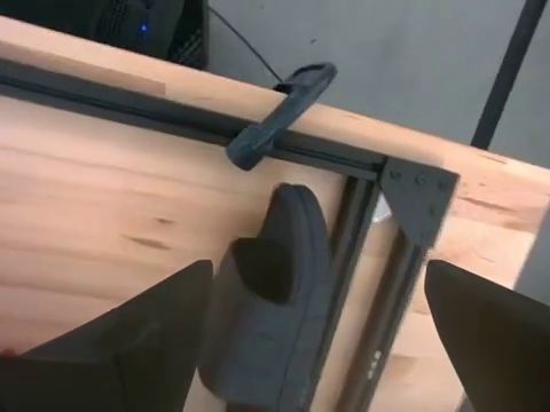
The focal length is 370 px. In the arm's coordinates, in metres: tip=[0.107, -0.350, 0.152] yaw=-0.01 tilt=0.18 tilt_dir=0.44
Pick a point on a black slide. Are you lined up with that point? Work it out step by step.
Black slide: at (270, 285)
Spot straight below the gripper: (267, 170)
Error right in the image ~ -0.005 m
Error up in the image ~ -0.055 m
Image right, in the arm's axes = (cos(yaw), sin(yaw)) = (cos(-0.01), sin(-0.01)) = (1.000, -0.010)
Image up, in the arm's axes = (-sin(yaw), cos(yaw)) = (0.010, 1.000)
Move = error right * image right + error up * image up = -0.005 * (1.000, -0.010) + (-0.055) * (0.010, 1.000) = (-0.006, -0.055) m
Target = tip + move = (0.107, -0.350) + (-0.006, -0.055) = (0.101, -0.405) m
Distance to move = sqrt((-0.006)**2 + (-0.055)**2) = 0.055 m
Lined up (within 0.02 m)? 0.055 >= 0.02, so no
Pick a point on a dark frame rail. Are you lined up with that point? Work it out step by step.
Dark frame rail: at (395, 294)
Spot straight below the gripper: (267, 170)
Error right in the image ~ 0.099 m
Error up in the image ~ -0.099 m
Image right, in the arm's axes = (cos(yaw), sin(yaw)) = (cos(-0.01), sin(-0.01)) = (1.000, -0.010)
Image up, in the arm's axes = (-sin(yaw), cos(yaw)) = (0.010, 1.000)
Move = error right * image right + error up * image up = 0.099 * (1.000, -0.010) + (-0.099) * (0.010, 1.000) = (0.098, -0.100) m
Target = tip + move = (0.107, -0.350) + (0.098, -0.100) = (0.205, -0.450) m
Distance to move = sqrt(0.098**2 + (-0.100)**2) = 0.140 m
Lined up (within 0.02 m)? 0.140 >= 0.02, so no
